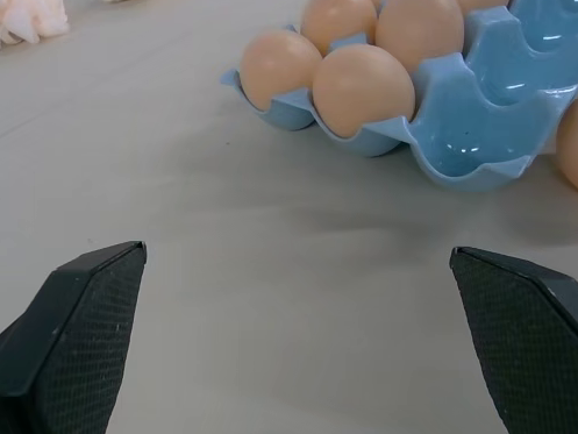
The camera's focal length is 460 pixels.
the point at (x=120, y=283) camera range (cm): 8.5
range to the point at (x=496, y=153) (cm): 19.1
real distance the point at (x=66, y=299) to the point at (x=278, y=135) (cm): 18.4
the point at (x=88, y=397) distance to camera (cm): 6.9
